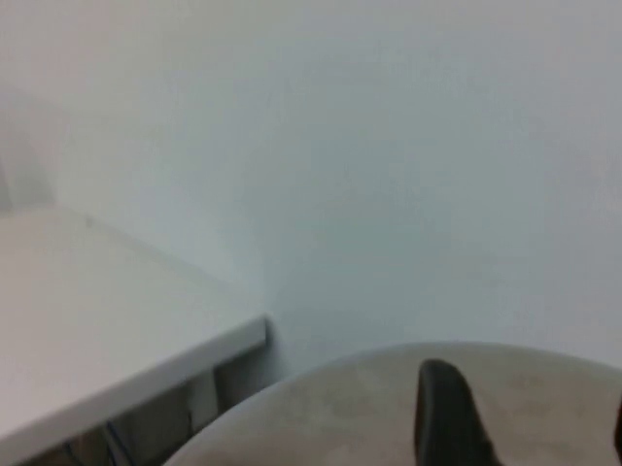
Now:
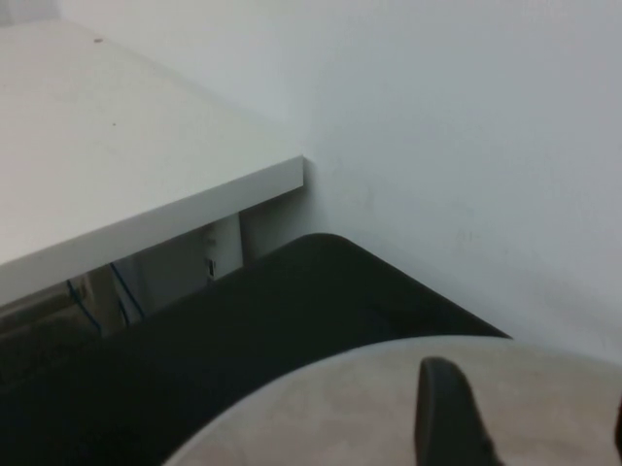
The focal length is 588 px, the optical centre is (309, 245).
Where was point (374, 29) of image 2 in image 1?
[305, 221]
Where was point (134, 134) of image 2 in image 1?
[119, 307]
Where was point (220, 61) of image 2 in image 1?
[190, 239]
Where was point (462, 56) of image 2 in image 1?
[369, 243]
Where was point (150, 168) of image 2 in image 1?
[132, 338]
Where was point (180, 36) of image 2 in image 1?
[157, 219]
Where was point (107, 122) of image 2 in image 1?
[96, 299]
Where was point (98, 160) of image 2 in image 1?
[89, 335]
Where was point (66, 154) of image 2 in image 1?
[61, 332]
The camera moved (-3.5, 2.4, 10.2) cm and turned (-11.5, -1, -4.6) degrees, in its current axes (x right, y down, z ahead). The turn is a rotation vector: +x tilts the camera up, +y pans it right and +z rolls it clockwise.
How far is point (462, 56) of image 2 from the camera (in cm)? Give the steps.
Match in image 1: (369, 243)
Lens distortion: small
Without the rotation = (369, 243) rotated by (11.5, 1, 4.6) degrees = (386, 129)
Shift in x = 386 - 462 = -76 px
Pixels from centre = 386 - 309 = 77 px
Depth = (focal length * move right - pixels from centre * move ahead) / shift = (588 * (-3.5) - 77 * 10.2) / (-76) = (-2058 - 785.4) / (-76) = -2843.4 / (-76) = 37.4 cm
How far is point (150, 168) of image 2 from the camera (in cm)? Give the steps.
Match in image 1: (132, 338)
Lens distortion: small
Without the rotation = (132, 338) rotated by (11.5, 1, 4.6) degrees = (143, 205)
Shift in y = 205 - 168 = 37 px
Pixels from centre = 205 - 245 = -40 px
Depth = (focal length * move down - pixels from centre * move ahead) / shift = (588 * 2.4 - (-40) * 10.2) / 37 = (1411.2 - (-408)) / 37 = 1819.2 / 37 = 49.2 cm
